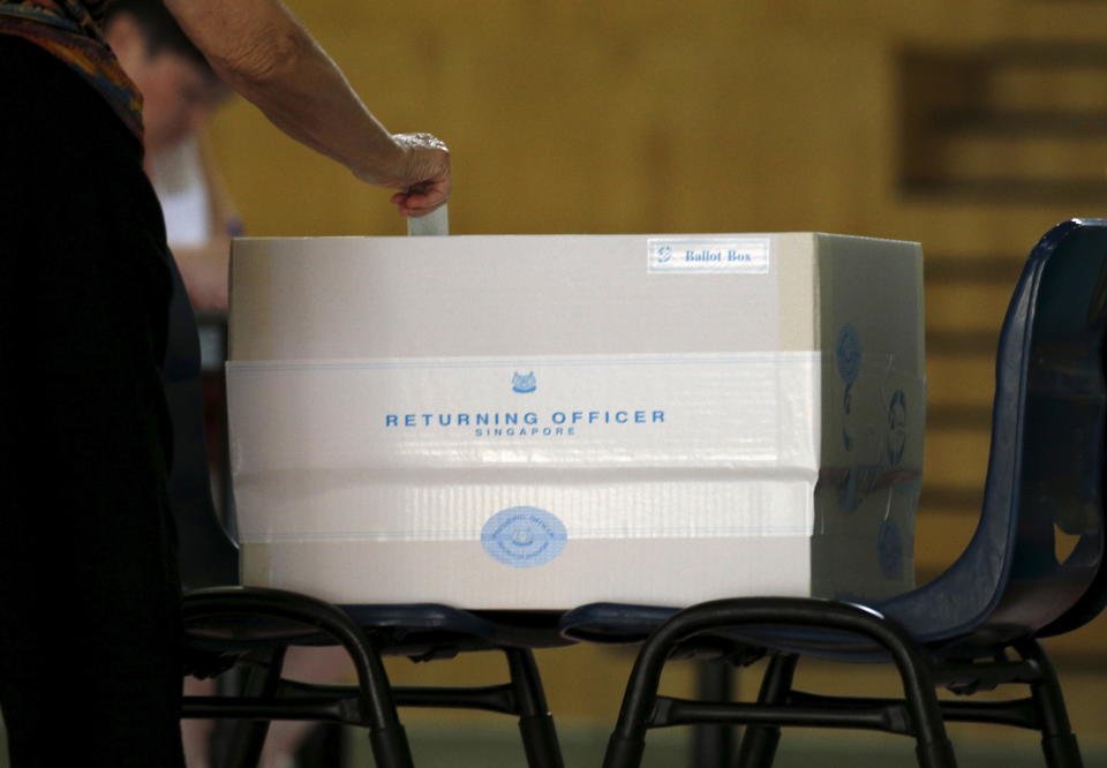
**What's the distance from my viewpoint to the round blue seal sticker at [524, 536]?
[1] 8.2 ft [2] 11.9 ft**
[1]

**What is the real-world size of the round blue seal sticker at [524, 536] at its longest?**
0.3 ft.

